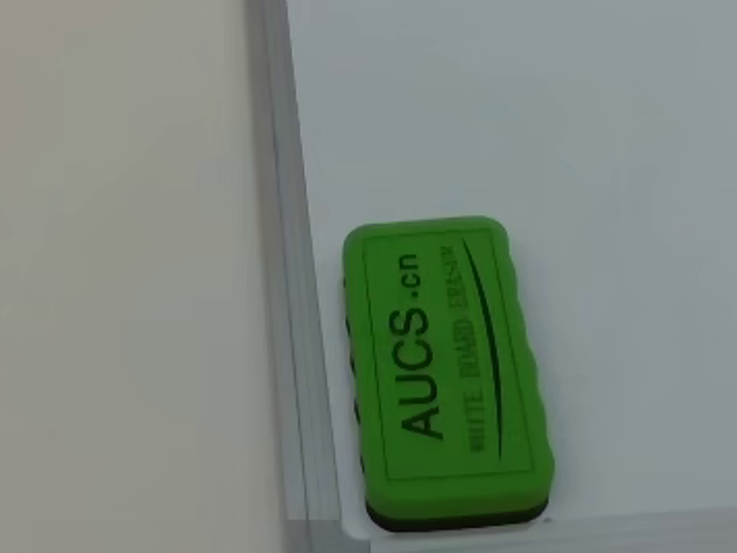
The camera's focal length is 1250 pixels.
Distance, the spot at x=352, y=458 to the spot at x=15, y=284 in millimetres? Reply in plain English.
Roughly 144 millimetres.
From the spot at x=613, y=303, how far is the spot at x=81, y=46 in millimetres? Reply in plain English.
That's roughly 247 millimetres.
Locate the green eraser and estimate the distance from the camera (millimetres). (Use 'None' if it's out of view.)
x=452, y=377, 401 millimetres
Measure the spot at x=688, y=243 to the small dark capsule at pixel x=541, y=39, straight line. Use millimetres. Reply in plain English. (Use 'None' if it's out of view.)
None
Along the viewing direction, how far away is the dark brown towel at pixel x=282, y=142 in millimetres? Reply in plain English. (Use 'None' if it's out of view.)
None
